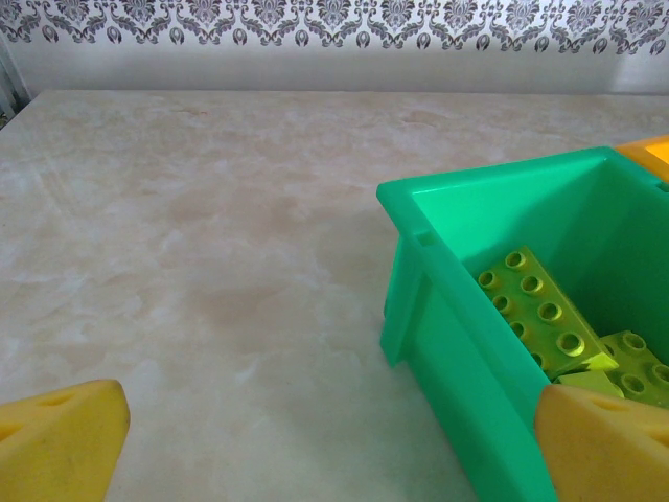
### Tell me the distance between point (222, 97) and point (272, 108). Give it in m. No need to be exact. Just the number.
0.05

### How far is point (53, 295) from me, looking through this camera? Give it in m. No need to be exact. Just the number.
0.22

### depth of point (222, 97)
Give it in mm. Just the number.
394

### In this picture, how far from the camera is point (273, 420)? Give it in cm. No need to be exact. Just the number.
17

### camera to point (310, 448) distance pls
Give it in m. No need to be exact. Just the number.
0.17

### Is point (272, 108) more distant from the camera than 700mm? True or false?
False

